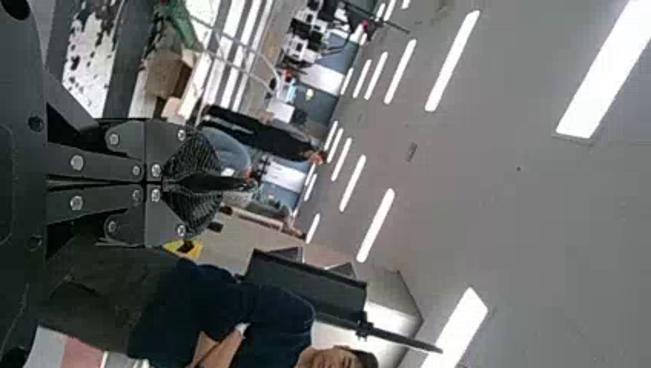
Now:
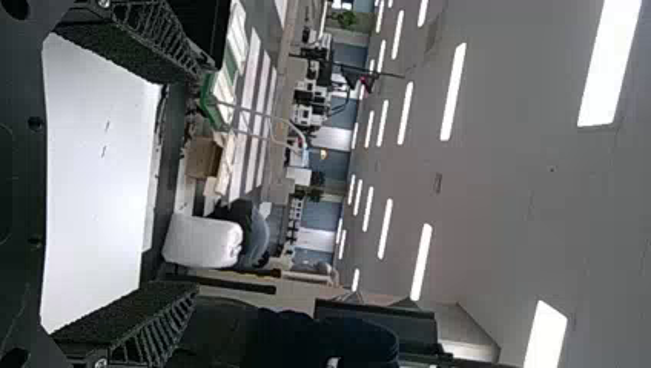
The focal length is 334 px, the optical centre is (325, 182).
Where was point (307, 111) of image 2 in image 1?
[302, 44]
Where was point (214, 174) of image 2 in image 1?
[177, 95]
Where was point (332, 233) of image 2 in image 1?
[303, 175]
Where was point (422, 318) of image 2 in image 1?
[355, 286]
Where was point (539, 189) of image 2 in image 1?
[502, 185]
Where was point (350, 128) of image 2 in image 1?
[344, 72]
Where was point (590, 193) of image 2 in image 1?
[545, 202]
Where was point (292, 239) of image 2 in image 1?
[262, 172]
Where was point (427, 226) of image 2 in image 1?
[391, 191]
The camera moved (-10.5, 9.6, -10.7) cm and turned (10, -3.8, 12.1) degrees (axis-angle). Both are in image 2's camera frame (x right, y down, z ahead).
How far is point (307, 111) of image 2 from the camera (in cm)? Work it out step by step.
Match in image 1: (302, 44)
Lens distortion: small
Corrected for the turn = (302, 44) rotated by (-10, 3.8, -12.1) degrees = (304, 113)
Disparity in x = 304 - 307 = -3 px, too small to triangulate
Depth ≈ 916.1 cm
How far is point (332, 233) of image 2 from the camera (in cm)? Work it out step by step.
Match in image 1: (303, 175)
Lens distortion: small
Corrected for the turn = (303, 175) rotated by (-10, 3.8, -12.1) degrees = (330, 236)
Disparity in y = 236 - 233 = 3 px, too small to triangulate
Depth ≈ 1182.1 cm
